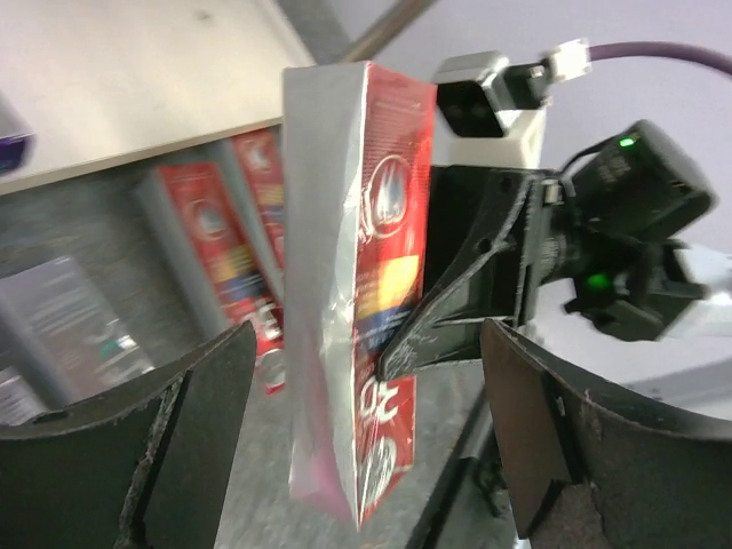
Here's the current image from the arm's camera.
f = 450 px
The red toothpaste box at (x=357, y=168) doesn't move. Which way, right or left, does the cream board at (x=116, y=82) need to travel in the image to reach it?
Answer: right
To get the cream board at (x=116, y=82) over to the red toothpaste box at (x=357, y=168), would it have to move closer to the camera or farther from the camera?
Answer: closer
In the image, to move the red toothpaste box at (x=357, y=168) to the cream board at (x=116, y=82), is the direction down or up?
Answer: up
